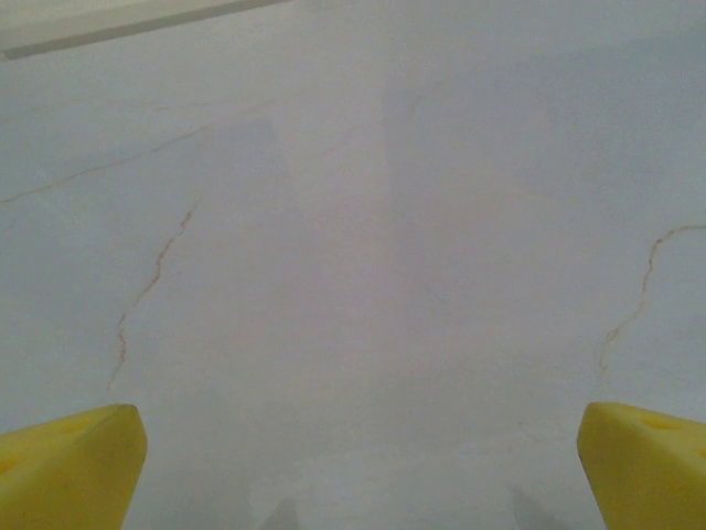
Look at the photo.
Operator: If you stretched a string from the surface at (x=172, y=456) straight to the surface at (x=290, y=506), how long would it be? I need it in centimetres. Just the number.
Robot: 4.6
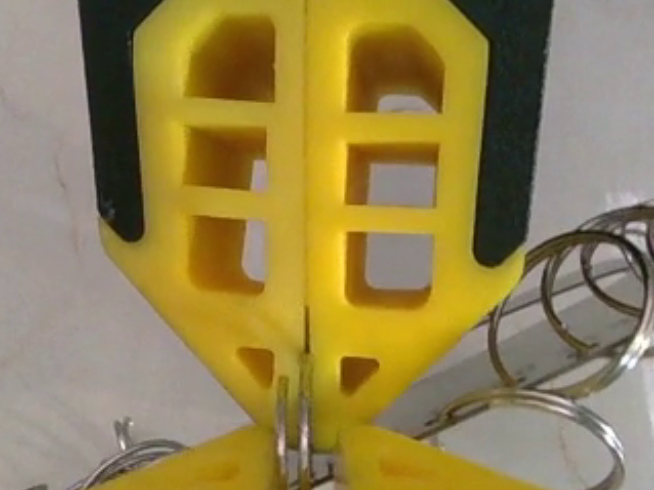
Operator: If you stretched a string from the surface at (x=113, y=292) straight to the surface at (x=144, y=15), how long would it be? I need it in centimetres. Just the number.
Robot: 16.3
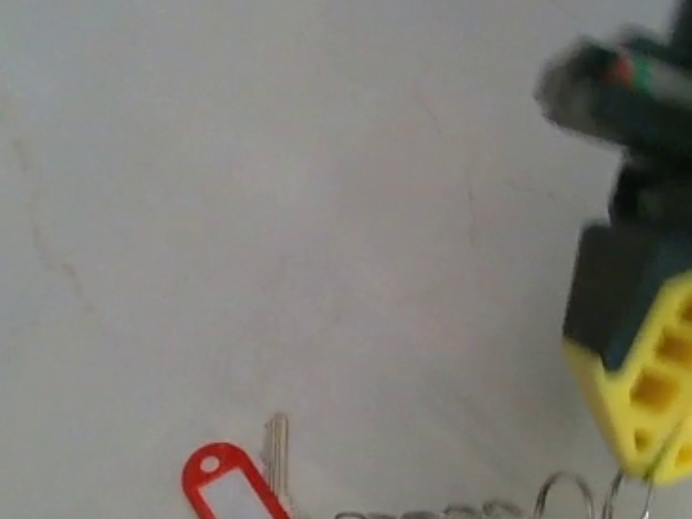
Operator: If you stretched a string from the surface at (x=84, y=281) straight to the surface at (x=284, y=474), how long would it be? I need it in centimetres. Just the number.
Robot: 10.0
